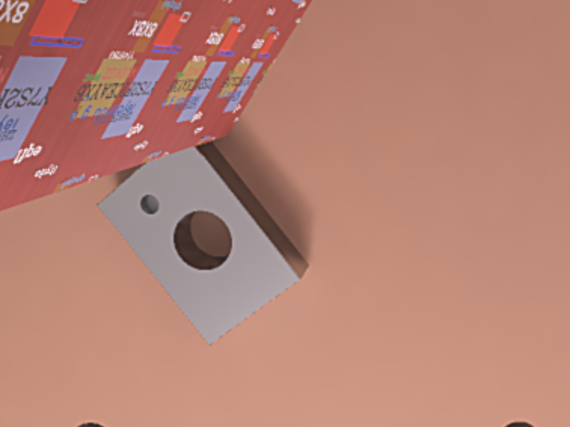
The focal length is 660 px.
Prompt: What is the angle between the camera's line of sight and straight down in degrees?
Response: 18

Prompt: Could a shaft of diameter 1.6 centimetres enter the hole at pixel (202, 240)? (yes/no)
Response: yes

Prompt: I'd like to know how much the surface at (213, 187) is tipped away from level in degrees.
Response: 1

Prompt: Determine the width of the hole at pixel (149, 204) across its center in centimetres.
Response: 0.9

